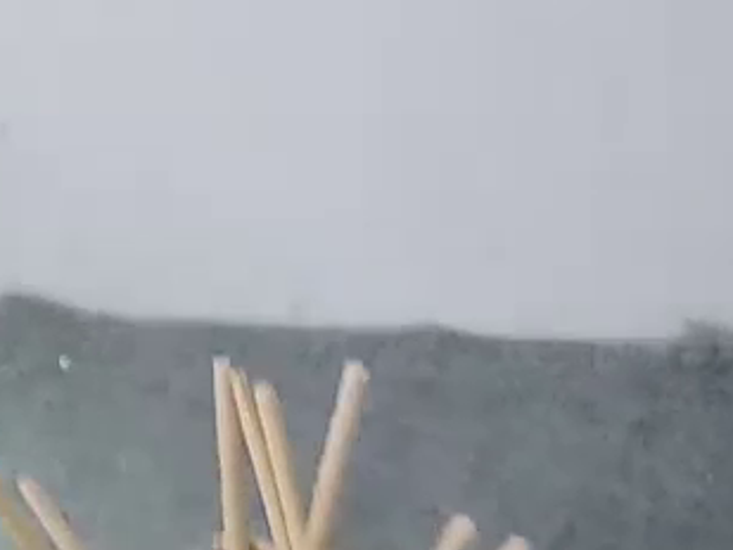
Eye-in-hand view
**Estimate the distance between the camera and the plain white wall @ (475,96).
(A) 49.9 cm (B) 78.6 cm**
(A)

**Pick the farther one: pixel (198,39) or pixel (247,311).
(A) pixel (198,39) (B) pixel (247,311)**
(B)

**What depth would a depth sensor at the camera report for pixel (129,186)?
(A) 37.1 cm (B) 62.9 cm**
(B)

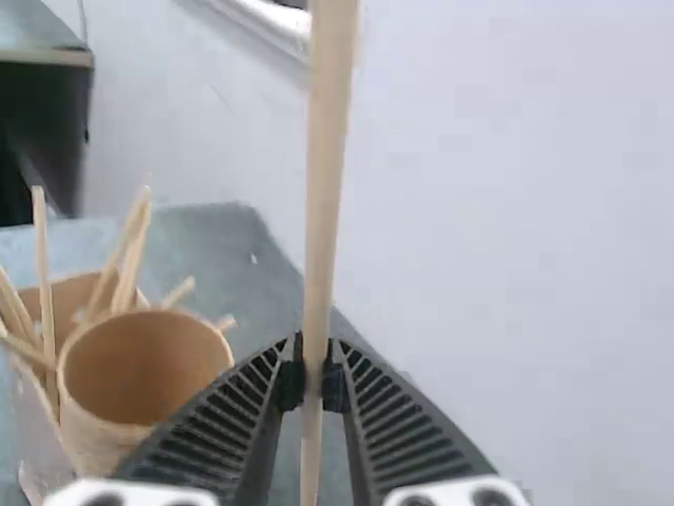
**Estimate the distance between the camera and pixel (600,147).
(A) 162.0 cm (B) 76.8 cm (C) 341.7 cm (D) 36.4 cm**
(D)

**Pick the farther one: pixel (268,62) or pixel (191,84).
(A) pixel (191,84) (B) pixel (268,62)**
(A)

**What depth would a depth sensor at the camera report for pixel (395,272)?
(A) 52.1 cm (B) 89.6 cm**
(A)

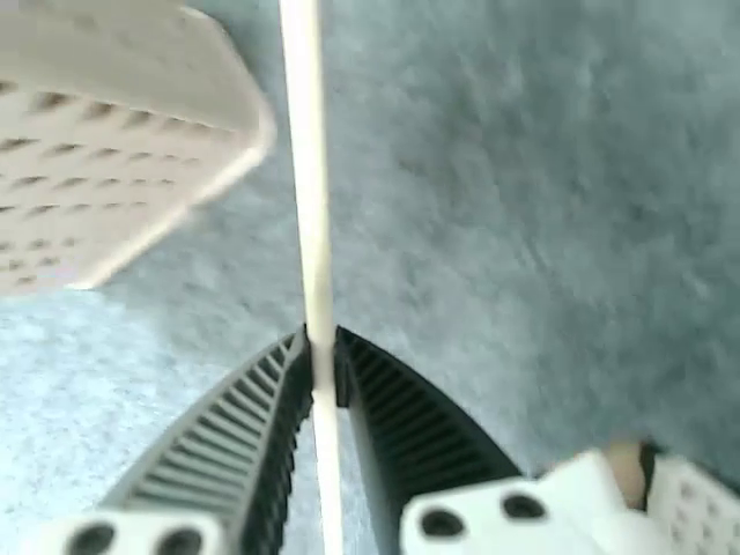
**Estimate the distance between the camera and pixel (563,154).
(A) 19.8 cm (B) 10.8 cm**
(A)

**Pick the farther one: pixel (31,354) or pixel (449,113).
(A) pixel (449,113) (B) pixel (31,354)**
(B)

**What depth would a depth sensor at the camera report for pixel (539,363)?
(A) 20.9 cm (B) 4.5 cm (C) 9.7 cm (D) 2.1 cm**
(A)

